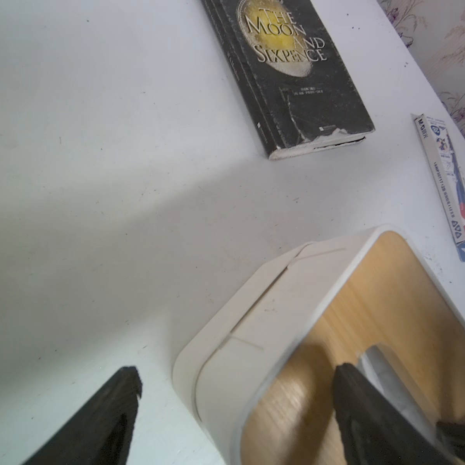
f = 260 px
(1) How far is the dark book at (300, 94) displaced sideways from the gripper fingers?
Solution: Right: 2.7 in
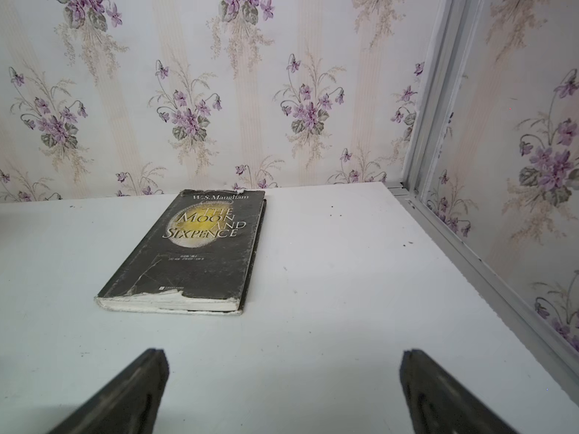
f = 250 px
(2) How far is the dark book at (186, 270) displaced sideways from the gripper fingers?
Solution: Left: 4.1 in
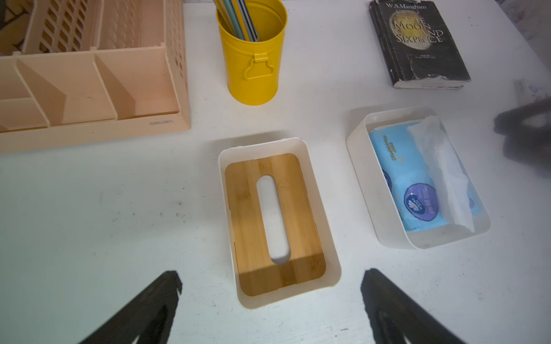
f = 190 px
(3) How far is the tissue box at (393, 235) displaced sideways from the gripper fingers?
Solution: Right: 6.2 in
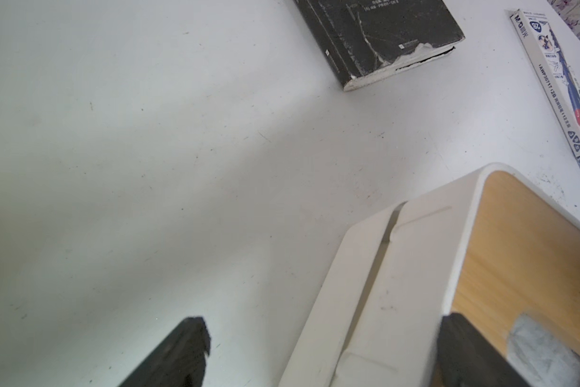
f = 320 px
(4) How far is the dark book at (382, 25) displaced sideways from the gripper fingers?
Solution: Right: 2.1 in
